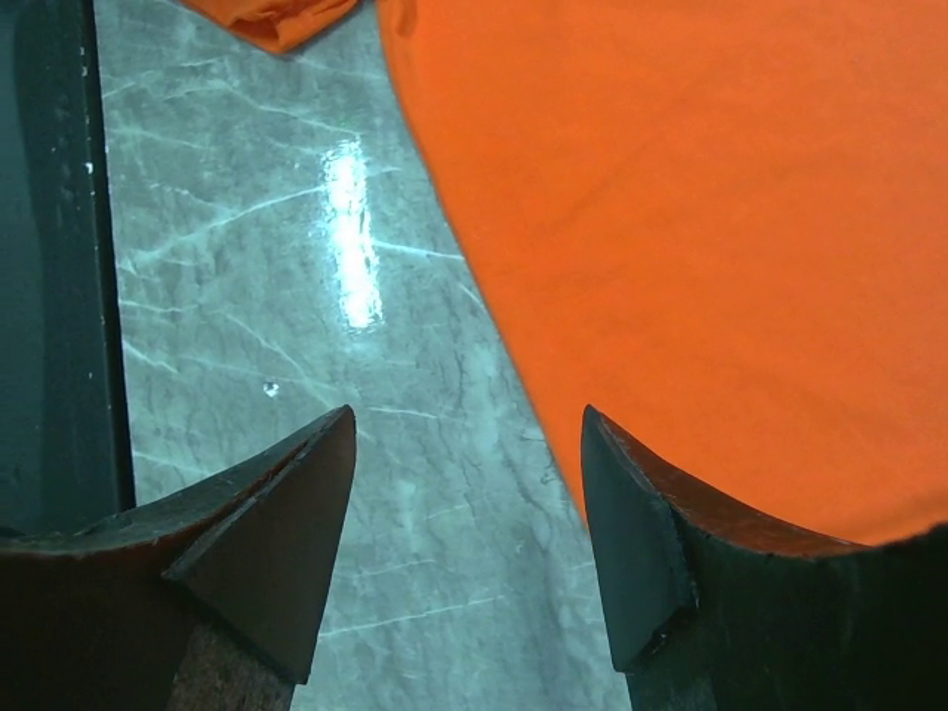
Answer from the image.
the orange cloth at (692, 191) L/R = Right
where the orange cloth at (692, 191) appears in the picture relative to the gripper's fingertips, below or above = Above
